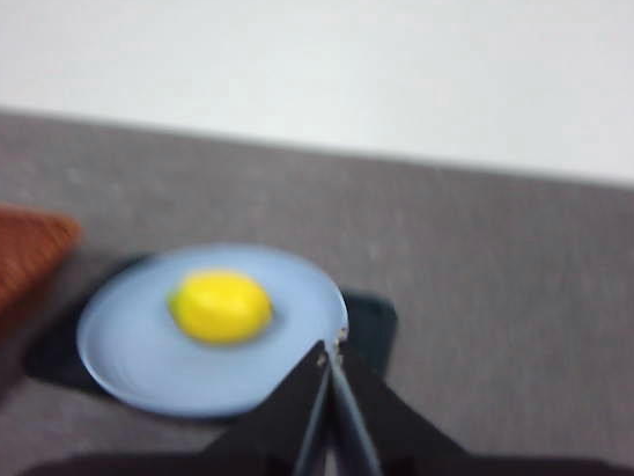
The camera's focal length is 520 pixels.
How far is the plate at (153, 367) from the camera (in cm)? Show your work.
Physical size ≈ 19.2 cm
Edge pixels: (78, 330), (340, 330)
Size in pixels = 340 - 78 = 262 px
Depth = focal length × physical size / size in pixels = 520 × 19.2 / 262 = 38.1 cm
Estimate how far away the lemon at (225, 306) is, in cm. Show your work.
Physical size ≈ 7.5 cm
Edge pixels: (168, 306), (270, 306)
Size in pixels = 270 - 168 = 102 px
Depth = focal length × physical size / size in pixels = 520 × 7.5 / 102 = 38.2 cm
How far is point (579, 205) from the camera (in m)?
0.652
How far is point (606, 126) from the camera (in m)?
0.691
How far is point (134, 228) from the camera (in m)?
0.568
